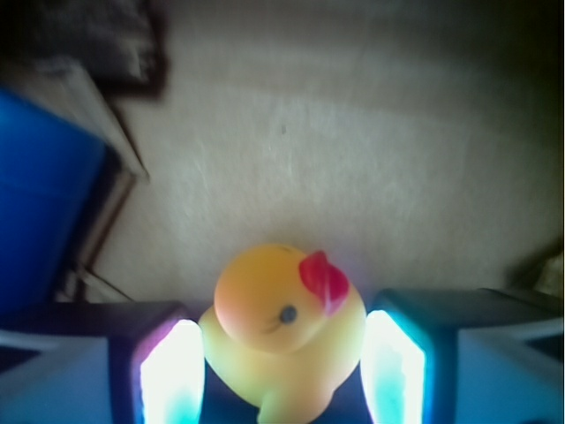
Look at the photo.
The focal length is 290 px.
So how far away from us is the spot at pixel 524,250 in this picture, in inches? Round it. approximately 3 in
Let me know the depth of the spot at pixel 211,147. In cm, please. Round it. approximately 8 cm
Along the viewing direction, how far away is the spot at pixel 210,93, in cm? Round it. approximately 8 cm
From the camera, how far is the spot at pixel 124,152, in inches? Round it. approximately 3 in
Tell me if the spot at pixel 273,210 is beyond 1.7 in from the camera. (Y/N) Y
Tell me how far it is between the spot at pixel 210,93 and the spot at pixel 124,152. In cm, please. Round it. approximately 3 cm
